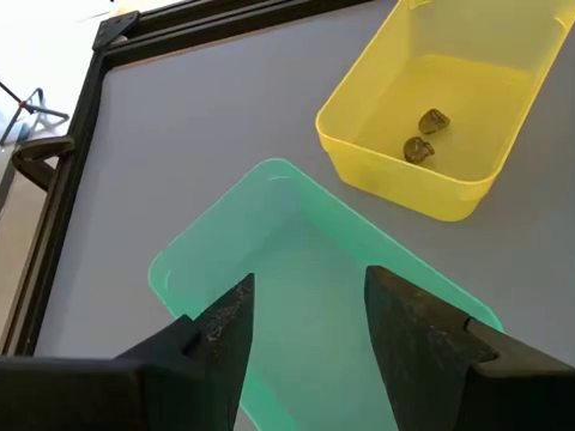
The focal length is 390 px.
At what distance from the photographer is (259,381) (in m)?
0.268

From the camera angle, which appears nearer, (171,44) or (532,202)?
(532,202)

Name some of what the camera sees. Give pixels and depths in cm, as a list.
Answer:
- green bin (312,263): 30.2 cm
- yellow bin (442,84): 35.8 cm

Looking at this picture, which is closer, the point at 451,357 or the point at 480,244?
the point at 451,357

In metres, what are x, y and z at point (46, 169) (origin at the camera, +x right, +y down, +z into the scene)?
(-0.270, -0.052, 0.417)

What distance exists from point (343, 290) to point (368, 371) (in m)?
0.058

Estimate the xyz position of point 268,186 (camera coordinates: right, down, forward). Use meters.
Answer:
(-0.014, -0.022, 0.289)

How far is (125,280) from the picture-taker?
0.334 meters

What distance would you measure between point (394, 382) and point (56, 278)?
360 mm

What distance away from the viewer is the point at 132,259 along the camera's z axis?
0.343 meters

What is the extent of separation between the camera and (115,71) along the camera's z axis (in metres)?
0.487

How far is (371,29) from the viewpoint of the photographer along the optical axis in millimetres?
414

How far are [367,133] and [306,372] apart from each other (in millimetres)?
207

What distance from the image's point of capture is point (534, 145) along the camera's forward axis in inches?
12.18

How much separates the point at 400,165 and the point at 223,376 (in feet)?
0.707

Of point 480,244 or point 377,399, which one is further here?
point 480,244

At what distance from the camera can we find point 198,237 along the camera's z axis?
27.3cm

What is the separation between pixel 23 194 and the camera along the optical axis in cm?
165.4
